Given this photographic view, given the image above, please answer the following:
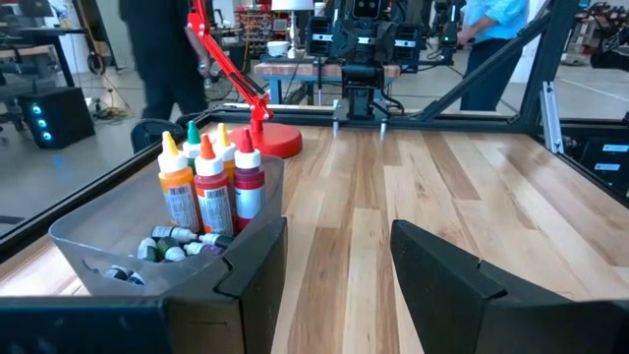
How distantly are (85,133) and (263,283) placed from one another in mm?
3872

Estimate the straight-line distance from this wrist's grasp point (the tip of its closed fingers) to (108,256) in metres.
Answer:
0.211

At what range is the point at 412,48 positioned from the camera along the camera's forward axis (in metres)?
0.537

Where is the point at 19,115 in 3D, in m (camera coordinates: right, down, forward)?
(-2.802, -0.608, 2.967)

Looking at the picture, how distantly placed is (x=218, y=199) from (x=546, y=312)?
330 mm

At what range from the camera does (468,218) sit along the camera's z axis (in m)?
0.384

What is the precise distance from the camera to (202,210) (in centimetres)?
35.4

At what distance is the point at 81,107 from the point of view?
308.0cm

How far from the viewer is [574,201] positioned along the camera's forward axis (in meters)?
0.416

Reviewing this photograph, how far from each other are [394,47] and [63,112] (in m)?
3.460

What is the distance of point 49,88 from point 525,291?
4.093 metres

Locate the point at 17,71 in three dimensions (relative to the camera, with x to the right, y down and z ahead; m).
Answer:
(-2.873, -1.043, 3.026)

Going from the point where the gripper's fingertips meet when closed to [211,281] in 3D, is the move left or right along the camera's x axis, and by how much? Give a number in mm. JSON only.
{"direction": "left", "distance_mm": 31}

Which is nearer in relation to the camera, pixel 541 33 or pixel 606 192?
pixel 606 192

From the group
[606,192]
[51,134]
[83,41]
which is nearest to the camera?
[606,192]

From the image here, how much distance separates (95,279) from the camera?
0.264 meters

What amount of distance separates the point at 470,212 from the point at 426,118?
1.274 ft

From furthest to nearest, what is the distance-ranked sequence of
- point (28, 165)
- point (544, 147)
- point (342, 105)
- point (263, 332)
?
point (28, 165), point (342, 105), point (544, 147), point (263, 332)

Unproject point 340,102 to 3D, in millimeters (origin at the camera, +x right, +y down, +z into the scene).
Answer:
(60, -197, 810)

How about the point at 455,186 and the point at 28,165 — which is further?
the point at 28,165

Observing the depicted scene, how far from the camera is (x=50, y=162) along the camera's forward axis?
263.2 cm

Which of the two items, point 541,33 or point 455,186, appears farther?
point 541,33

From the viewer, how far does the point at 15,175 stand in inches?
95.68

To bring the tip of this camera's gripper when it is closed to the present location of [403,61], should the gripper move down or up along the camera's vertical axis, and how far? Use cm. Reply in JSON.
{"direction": "up", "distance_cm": 22.3}

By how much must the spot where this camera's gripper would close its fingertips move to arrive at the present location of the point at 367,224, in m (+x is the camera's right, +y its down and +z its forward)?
(0.050, 0.034, 0.273)

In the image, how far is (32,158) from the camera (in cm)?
269.8

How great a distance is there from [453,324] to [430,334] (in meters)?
0.013
